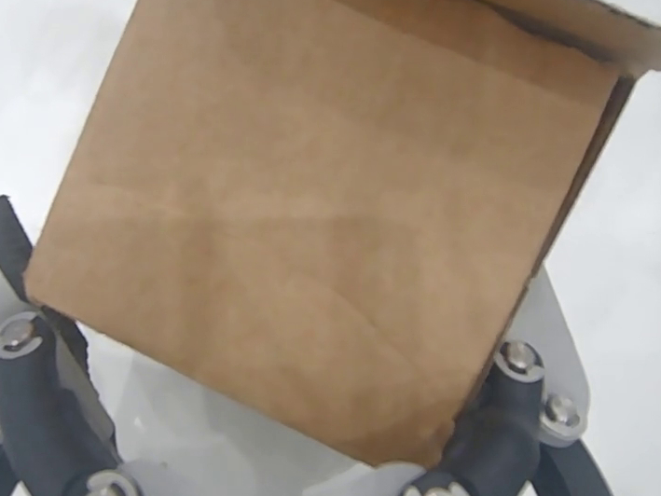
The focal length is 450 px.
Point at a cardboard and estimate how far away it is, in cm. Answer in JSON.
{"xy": [345, 129], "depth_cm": 7.6}
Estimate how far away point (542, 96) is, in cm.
7.3
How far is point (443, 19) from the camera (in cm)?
7.4
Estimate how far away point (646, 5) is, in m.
0.204
